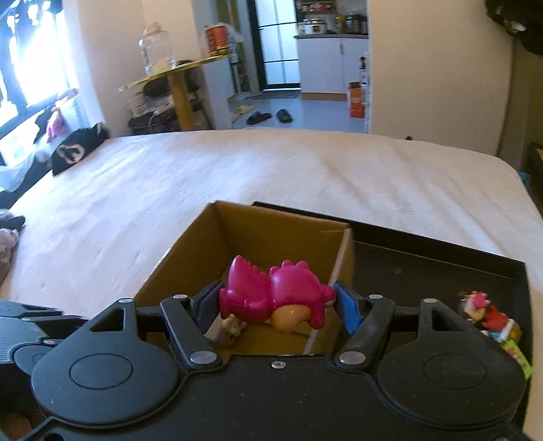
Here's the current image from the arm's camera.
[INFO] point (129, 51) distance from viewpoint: 1.25 m
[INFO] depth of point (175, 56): 1.42 m
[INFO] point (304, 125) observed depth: 1.96 m
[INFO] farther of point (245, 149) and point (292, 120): point (292, 120)
